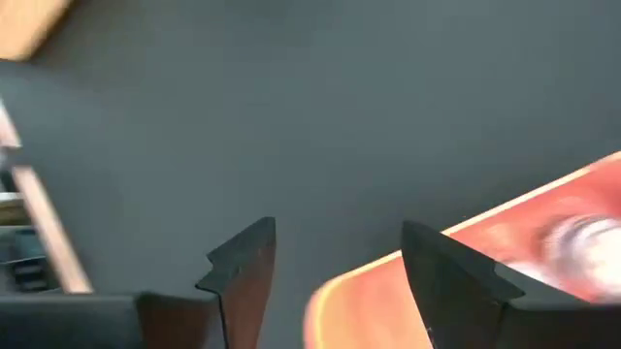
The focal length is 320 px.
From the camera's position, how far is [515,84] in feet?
0.712

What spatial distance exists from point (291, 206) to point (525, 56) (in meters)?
0.202

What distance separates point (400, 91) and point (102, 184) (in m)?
0.304

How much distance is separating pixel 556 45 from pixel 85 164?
0.430 metres

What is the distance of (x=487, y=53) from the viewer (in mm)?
224

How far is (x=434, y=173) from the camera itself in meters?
0.229

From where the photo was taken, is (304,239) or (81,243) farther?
(81,243)

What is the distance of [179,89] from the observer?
30.2 centimetres

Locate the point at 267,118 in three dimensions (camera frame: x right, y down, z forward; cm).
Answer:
(-3.8, -4.9, 27.1)

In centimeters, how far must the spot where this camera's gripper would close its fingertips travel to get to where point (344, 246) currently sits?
14.1

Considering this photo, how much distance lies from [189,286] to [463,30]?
25.1cm

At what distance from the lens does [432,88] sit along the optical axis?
0.233 metres

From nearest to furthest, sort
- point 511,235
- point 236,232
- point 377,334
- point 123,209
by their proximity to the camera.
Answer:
point 511,235, point 377,334, point 236,232, point 123,209

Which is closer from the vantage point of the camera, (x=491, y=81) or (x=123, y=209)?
(x=491, y=81)

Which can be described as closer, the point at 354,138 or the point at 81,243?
the point at 354,138

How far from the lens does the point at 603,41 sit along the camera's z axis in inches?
8.02

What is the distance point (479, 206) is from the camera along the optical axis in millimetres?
218

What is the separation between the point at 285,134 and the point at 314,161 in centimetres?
3.5

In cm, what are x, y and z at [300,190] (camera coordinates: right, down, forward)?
(-0.9, 1.2, 25.8)

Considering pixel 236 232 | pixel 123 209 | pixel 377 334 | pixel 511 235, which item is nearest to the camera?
pixel 511 235

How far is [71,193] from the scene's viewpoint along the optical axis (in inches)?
13.18

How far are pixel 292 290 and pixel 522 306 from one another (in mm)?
217

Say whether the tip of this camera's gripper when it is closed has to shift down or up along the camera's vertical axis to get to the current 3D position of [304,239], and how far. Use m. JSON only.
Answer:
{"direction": "down", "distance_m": 0.033}

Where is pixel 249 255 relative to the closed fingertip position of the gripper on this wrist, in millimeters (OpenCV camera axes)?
(-25, 1, -34)

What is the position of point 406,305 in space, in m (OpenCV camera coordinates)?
(0.068, 0.094, 0.226)

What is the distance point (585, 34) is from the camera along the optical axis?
20.7 centimetres

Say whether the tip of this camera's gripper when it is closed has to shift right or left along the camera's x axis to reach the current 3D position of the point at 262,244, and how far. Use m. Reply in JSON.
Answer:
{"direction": "left", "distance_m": 0.024}
